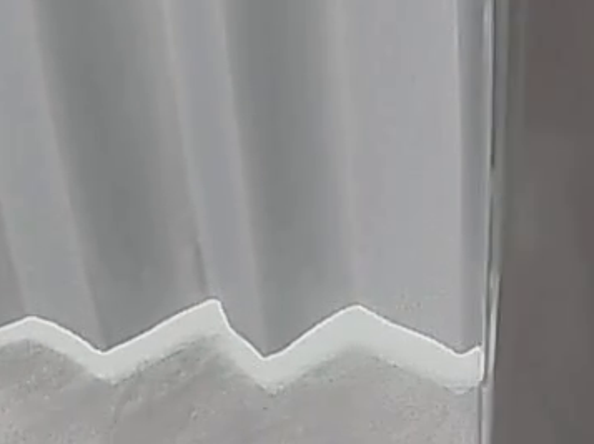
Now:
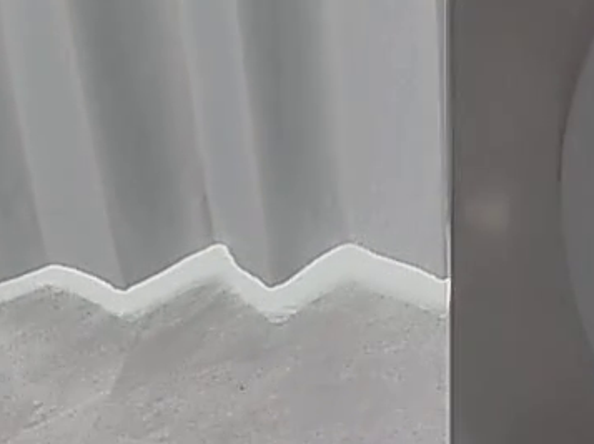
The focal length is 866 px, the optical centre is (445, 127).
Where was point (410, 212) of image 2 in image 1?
[425, 270]
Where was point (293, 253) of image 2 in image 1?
[291, 317]
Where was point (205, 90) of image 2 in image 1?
[195, 137]
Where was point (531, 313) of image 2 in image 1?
out of view
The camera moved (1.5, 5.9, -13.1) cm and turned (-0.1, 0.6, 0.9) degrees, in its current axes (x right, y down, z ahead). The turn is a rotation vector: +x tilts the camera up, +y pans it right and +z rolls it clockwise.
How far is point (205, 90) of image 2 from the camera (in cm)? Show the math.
In image 1: (195, 137)
Lens distortion: small
Without the rotation = (195, 137) rotated by (0.1, -0.6, -0.9) degrees = (185, 140)
Parallax in y = 140 − 90 = 50 px
Pixels from centre = 140 − 127 = 13 px
Depth = (focal length × move down − pixels from centre × move ahead) ÷ parallax = (866 × 5.9 − 13 × (-13.1)) ÷ 50 = (5109.4 − (-170.3)) ÷ 50 = 5279.7 ÷ 50 = 105.6 cm
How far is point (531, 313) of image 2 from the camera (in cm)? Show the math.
In image 1: out of view, so can't triangulate
Depth ≈ 50.1 cm
